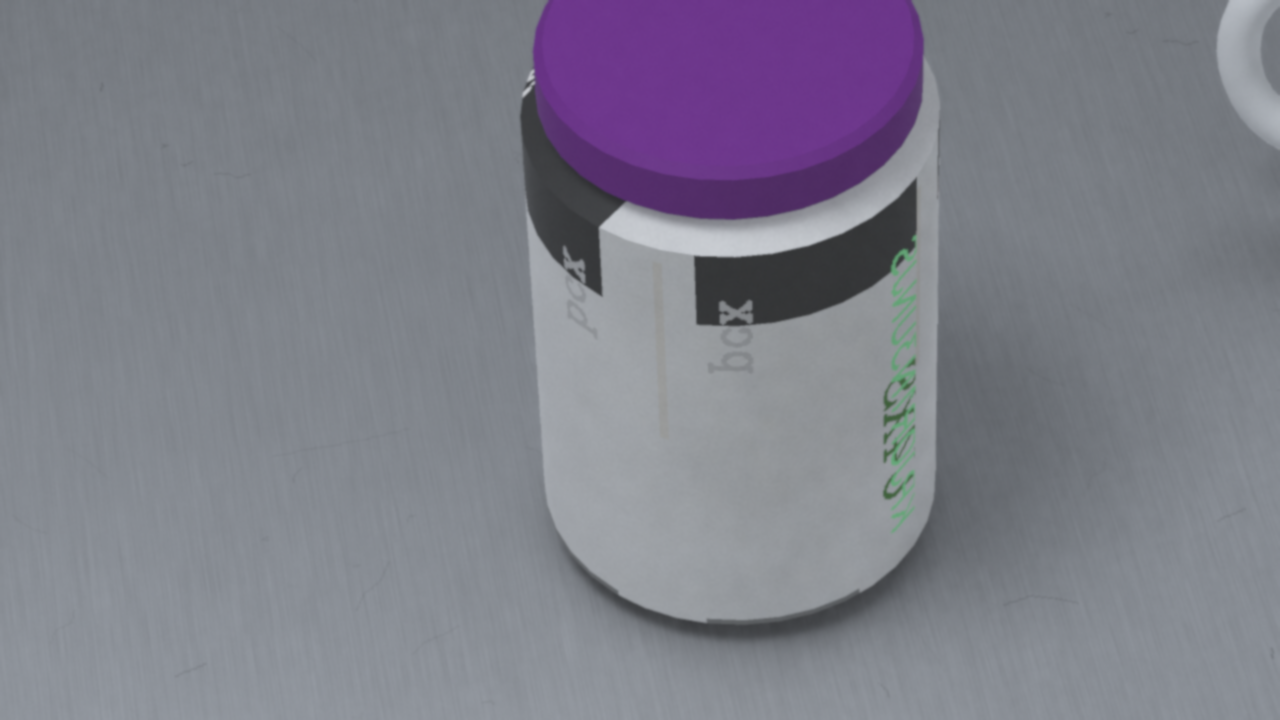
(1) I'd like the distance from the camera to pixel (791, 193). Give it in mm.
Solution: 1023 millimetres.
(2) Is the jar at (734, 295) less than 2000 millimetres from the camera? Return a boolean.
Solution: True
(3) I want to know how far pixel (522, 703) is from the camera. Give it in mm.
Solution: 1102 millimetres.
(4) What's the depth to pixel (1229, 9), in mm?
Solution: 1159 millimetres.
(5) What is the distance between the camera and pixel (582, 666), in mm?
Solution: 1109 millimetres.
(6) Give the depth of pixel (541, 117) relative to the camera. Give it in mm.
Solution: 1046 millimetres.
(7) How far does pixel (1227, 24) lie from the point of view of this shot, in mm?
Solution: 1161 millimetres.
